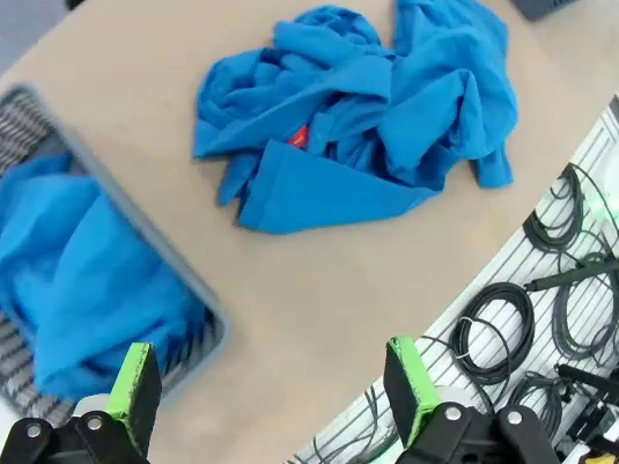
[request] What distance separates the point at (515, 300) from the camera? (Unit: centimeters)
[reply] 69 cm
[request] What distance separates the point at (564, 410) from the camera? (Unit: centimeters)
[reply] 72 cm
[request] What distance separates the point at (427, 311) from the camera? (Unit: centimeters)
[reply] 50 cm
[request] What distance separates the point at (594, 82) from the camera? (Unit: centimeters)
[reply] 56 cm
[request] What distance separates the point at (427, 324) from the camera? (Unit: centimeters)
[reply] 50 cm
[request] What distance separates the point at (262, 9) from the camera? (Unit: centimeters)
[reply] 46 cm
